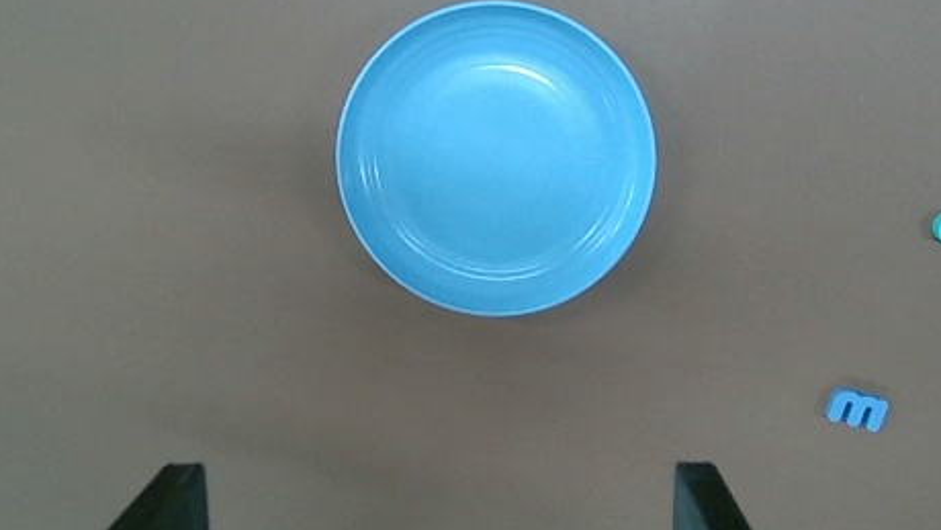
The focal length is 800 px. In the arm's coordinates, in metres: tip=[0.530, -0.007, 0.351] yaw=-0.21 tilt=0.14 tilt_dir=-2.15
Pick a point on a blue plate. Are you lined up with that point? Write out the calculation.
Blue plate: pixel (498, 136)
Going straight down, the gripper lands at: (505, 157)
Offset right in the image ≈ -0.004 m
Offset up in the image ≈ 0.013 m
Image right, in the arm's axes = (cos(yaw), sin(yaw)) = (cos(-0.21), sin(-0.21)) = (0.978, -0.208)
Image up, in the arm's axes = (-sin(yaw), cos(yaw)) = (0.208, 0.978)
Move = offset right × image right + offset up × image up = -0.004 × (0.978, -0.208) + 0.013 × (0.208, 0.978) = (-0.001, 0.014) m
New position = tip + move = (0.530, -0.007) + (-0.001, 0.014) = (0.529, 0.007) m
Length of the move = √((-0.001)² + 0.014²) = 0.014 m
Lined up (within 0.02 m)? 0.014 < 0.02, so yes
